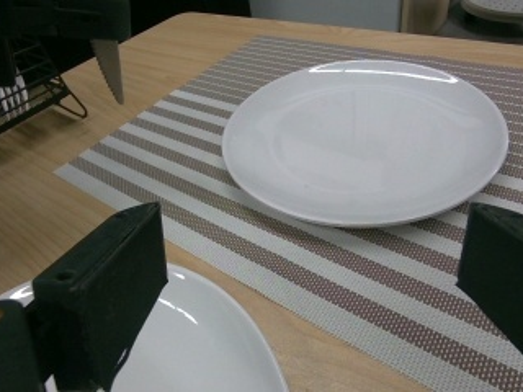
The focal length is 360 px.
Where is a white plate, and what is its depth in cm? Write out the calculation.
Position in the image: (365, 142)
Edges: (223, 143), (507, 143)
Span in pixels = 507 − 223 = 284 px
Actual span ≈ 19.3 cm
Distance from the camera = focal length × actual span / span in pixels = 360 × 19.3 / 284 = 24.5 cm
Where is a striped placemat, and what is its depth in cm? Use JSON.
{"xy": [365, 281], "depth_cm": 19.1}
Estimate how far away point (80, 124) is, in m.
0.360
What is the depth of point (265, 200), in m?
0.219
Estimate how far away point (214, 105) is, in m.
0.347
